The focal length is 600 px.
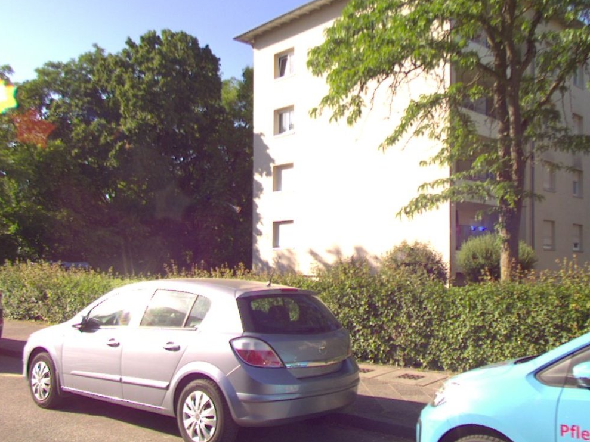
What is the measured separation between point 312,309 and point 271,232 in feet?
80.1

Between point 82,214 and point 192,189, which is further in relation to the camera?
point 192,189

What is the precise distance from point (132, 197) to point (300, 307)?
3847cm

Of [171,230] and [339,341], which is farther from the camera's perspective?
[171,230]

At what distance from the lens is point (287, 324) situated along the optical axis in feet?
16.7

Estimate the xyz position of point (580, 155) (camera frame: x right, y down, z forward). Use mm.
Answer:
(4661, -1032, 9910)

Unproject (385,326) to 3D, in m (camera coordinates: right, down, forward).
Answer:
(1.31, 1.48, 8.55)

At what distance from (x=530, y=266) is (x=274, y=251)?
534 inches

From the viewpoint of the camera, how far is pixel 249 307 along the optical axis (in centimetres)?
507

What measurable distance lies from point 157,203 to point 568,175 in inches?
1154

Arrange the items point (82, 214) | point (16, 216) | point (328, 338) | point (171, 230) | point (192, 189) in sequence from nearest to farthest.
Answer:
point (328, 338) < point (16, 216) < point (82, 214) < point (171, 230) < point (192, 189)

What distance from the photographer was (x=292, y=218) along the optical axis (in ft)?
94.7

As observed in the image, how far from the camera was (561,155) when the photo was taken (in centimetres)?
1049

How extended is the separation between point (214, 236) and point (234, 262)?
4024mm

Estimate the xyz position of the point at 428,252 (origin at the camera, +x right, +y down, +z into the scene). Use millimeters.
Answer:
(4268, 1000, 19248)

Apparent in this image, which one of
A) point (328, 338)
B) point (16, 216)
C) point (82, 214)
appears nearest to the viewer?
point (328, 338)

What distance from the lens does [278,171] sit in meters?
30.2

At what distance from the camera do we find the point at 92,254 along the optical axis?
34.2m

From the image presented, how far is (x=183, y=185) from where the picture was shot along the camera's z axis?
127 ft

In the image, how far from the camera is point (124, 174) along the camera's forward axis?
33248 millimetres

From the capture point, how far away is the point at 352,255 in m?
25.9

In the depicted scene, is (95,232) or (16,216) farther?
(95,232)

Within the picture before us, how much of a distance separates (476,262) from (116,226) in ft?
86.3
